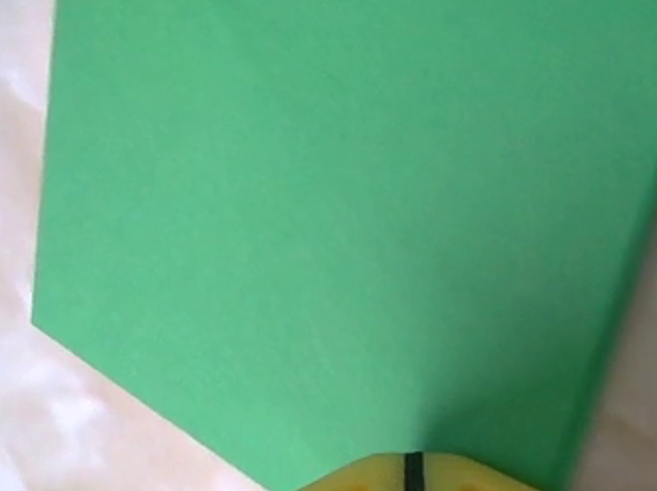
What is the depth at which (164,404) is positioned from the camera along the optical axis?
125 millimetres

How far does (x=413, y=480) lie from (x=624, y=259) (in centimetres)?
3.2

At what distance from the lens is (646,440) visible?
3.09 inches

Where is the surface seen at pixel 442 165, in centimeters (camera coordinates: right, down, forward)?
(1.3, -0.9, 8.7)

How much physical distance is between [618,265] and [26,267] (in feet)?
0.341

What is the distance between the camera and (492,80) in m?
0.081

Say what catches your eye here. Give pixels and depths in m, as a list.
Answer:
- paper (415, 118): 0.088 m

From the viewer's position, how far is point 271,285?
0.349ft

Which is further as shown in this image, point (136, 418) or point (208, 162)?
point (136, 418)

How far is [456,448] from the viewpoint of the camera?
0.093m

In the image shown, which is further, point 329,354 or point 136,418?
point 136,418

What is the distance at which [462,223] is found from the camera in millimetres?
87

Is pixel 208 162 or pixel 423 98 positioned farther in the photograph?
pixel 208 162

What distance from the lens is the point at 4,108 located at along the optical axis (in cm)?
13.7

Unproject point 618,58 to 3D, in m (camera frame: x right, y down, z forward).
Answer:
(0.028, -0.018, 0.072)

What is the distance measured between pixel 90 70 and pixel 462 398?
73 millimetres

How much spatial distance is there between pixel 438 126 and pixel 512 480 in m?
0.039

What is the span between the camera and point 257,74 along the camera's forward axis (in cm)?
10.1
